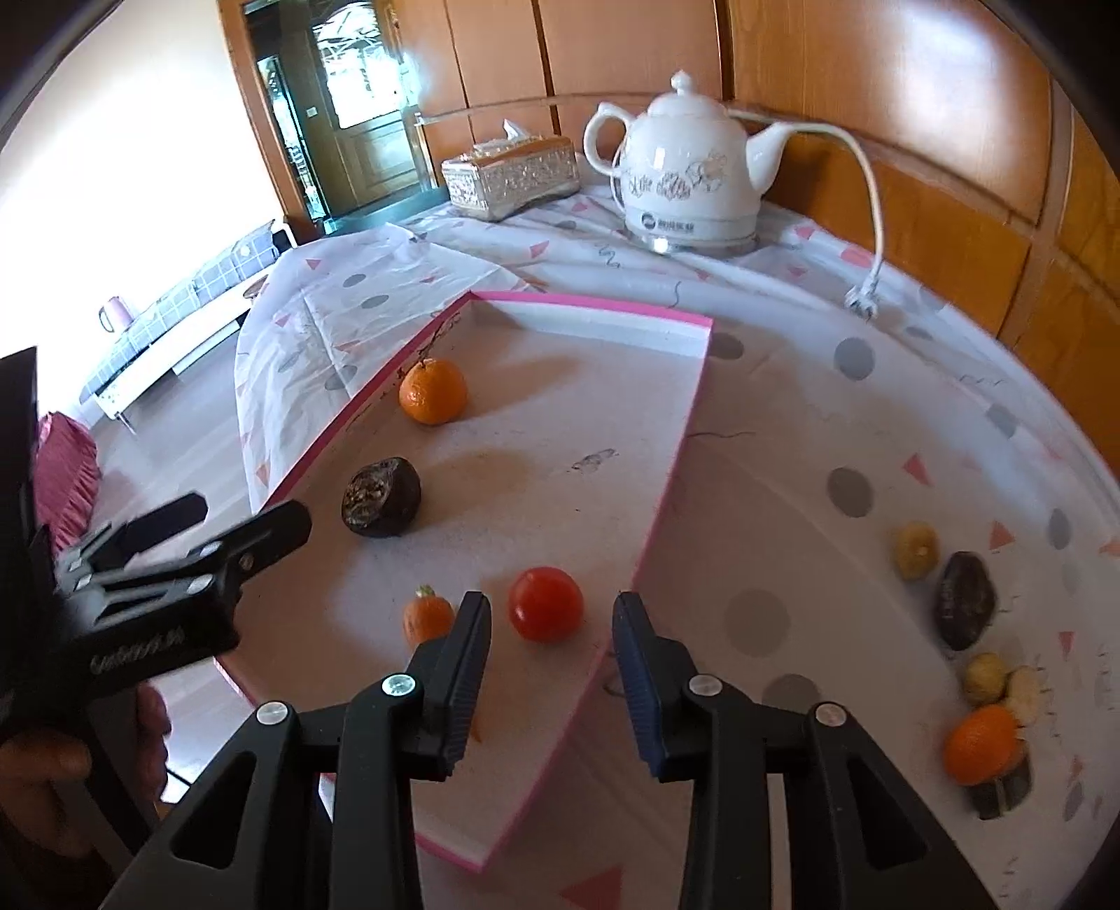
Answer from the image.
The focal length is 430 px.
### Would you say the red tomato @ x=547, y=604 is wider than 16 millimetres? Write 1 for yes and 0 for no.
1

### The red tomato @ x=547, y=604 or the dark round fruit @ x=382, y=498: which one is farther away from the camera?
dark round fruit

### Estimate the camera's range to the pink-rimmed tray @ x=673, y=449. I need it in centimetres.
22.1

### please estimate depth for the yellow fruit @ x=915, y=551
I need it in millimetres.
151

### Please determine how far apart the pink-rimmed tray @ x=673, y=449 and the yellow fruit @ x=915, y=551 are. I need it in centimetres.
14.2

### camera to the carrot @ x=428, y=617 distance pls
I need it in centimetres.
16.1

